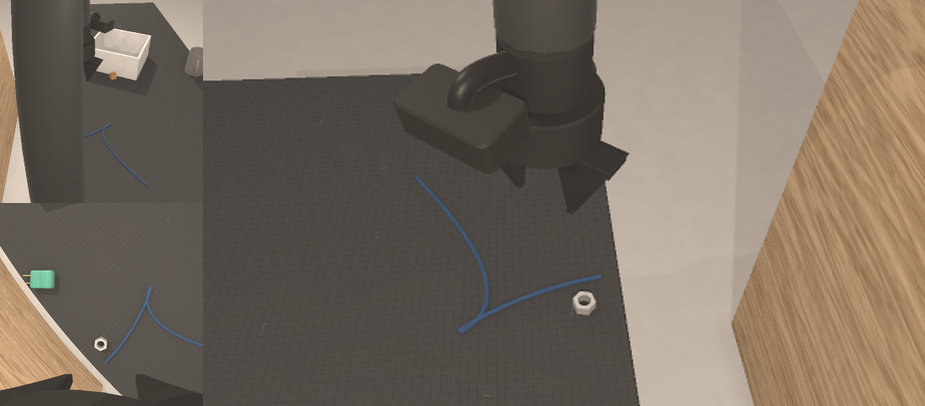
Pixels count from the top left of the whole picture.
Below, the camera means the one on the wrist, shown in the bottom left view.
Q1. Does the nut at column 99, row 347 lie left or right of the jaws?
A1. It's left for the nut at column 99, row 347.

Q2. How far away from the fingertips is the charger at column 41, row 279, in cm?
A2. I'd put it at 20.7cm.

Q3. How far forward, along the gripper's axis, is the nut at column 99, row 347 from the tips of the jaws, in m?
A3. The nut at column 99, row 347: 0.170m.

